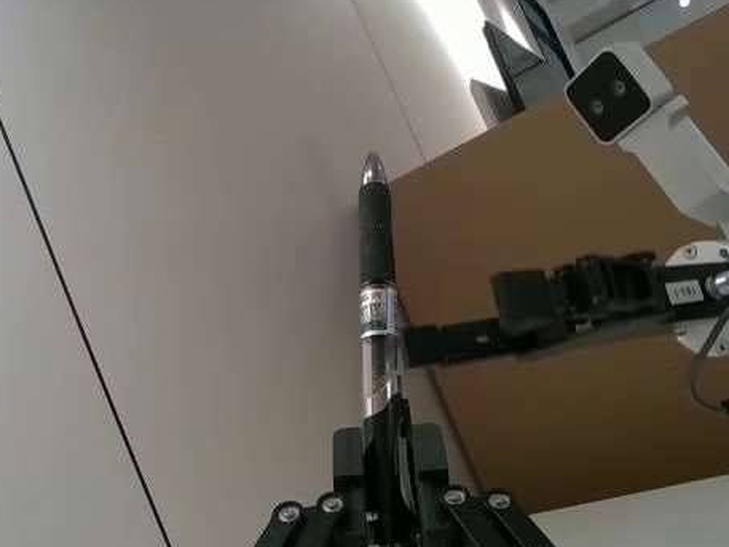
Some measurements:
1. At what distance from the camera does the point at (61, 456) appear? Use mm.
508 mm
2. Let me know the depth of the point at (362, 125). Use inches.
47.1 in
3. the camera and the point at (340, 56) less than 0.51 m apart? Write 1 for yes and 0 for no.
0
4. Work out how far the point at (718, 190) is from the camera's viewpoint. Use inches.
12.9 in
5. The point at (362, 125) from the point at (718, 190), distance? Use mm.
922 mm
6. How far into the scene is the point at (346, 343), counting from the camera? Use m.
0.899 m
